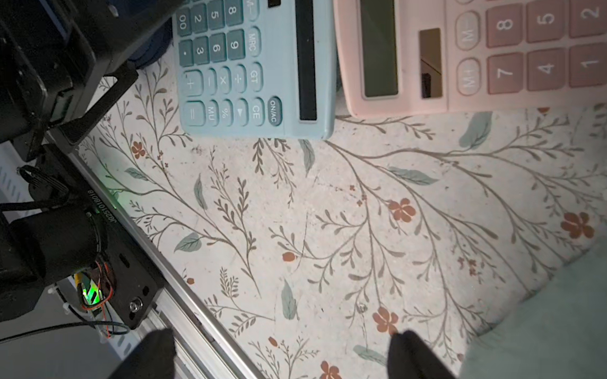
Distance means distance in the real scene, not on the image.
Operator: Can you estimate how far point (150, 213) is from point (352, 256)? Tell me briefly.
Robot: The estimated distance from point (150, 213) to point (352, 256) is 19.2 centimeters.
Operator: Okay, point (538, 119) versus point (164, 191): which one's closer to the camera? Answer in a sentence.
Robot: Between point (538, 119) and point (164, 191), the one more in the foreground is point (538, 119).
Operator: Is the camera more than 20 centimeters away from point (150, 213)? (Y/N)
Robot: Y
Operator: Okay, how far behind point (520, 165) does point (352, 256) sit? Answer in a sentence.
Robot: Along the optical axis, point (352, 256) is offset behind point (520, 165) by 5.4 centimeters.
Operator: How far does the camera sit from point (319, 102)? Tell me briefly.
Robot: Point (319, 102) has a depth from the camera of 21.1 centimeters.
